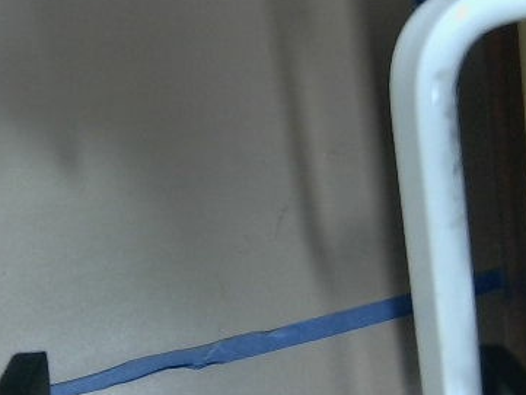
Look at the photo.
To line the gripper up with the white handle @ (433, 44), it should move 39 mm to the right and 75 mm up.
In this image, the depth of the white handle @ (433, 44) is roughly 149 mm.
